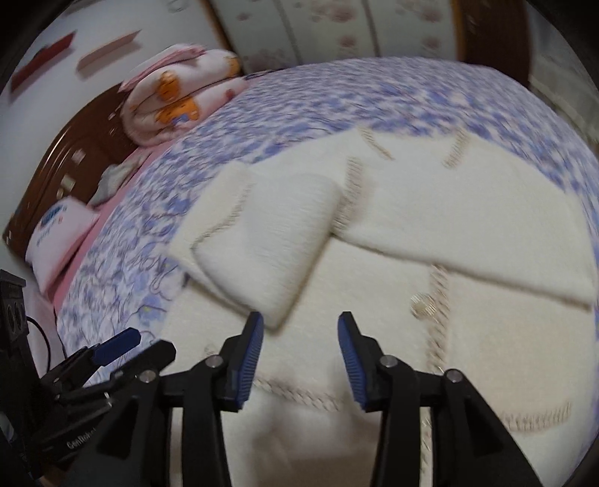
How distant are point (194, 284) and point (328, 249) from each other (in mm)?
175

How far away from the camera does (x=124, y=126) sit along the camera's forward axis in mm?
848

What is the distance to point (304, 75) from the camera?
0.882 meters

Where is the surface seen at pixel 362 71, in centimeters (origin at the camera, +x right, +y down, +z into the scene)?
(27.0, -81.6, 73.0)

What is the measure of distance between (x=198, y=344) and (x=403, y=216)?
0.873 feet

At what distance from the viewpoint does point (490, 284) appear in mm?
167

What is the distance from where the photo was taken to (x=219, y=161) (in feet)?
1.554

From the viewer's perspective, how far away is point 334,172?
0.308 meters

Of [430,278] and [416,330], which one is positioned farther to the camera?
[430,278]

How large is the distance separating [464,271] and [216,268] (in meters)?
0.244

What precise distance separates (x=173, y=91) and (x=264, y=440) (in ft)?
3.834

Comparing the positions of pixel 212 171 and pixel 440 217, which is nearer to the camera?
pixel 440 217

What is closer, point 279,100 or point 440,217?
point 440,217

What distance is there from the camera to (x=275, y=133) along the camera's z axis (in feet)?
1.559

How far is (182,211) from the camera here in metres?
0.401

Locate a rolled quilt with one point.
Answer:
(184, 97)

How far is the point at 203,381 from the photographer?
0.213 ft

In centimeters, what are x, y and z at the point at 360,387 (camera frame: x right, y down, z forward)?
(2.2, 4.6, 7.1)
